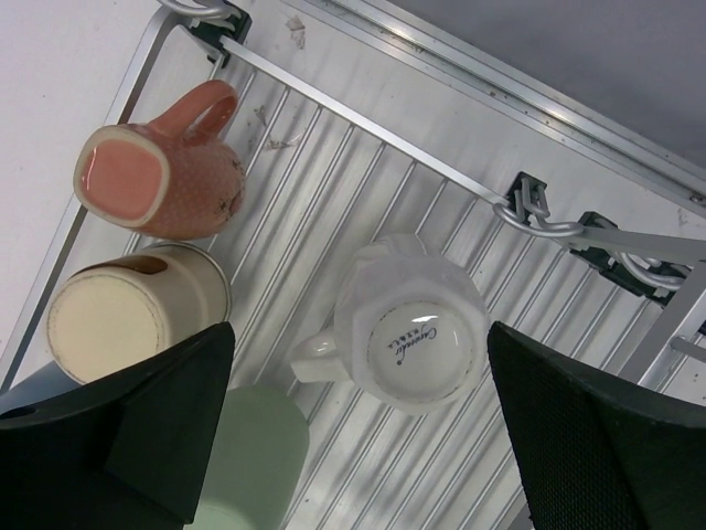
### Slicing the image top to bottom at a point between the handle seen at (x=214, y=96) and the white cup seen at (x=405, y=337), would the handle be in the right or left half?
Left

### A robot computes the horizontal offset from the handle to the white cup seen at (x=405, y=337) in image pixels, with x increasing rightward. Is that offset positive or negative?
Positive

### Suppose someone pokes the salmon-pink cup seen at (x=162, y=177) so it slides left in the picture; does it go away from the centre or toward the centre of the frame?
Away from the centre

### From the camera's view, which way would the salmon-pink cup seen at (x=162, y=177) have to be slid to move it away from the gripper, right or left?
Left

